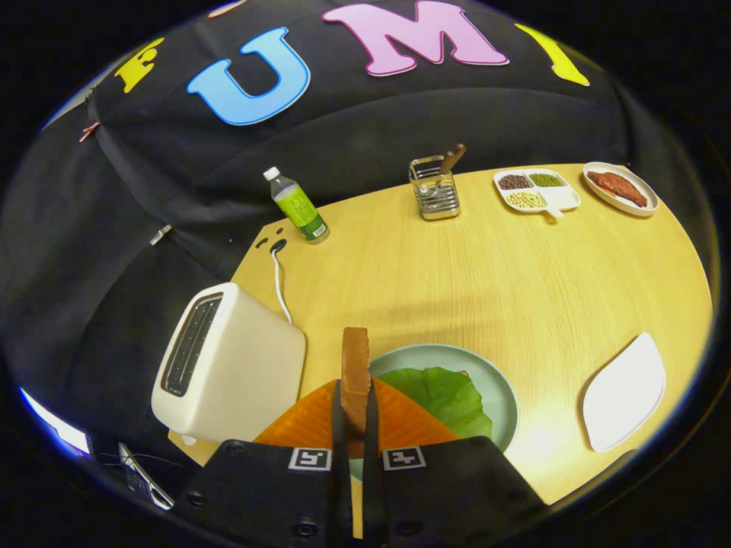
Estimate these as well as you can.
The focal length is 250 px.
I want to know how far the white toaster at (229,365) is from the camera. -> 18.7 cm
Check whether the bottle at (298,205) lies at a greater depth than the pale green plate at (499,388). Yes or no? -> Yes
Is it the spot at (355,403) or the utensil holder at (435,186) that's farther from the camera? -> The utensil holder at (435,186)
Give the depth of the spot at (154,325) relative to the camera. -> 58.0 cm
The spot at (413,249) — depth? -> 41.4 cm
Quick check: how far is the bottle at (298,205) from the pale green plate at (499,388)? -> 48.4 cm
